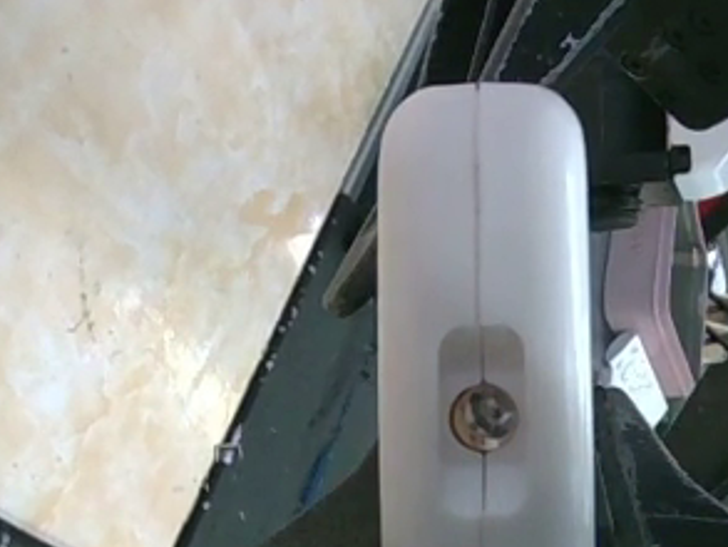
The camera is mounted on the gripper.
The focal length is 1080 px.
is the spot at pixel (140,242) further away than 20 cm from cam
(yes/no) Yes.
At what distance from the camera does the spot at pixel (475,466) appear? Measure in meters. 0.083 m.
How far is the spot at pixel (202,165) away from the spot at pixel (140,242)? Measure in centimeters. 4.8 cm.
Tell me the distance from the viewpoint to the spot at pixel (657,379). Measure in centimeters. 100.4 cm.
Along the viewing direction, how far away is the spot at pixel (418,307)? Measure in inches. 3.4 in.
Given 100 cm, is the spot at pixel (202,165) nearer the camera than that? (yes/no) Yes.
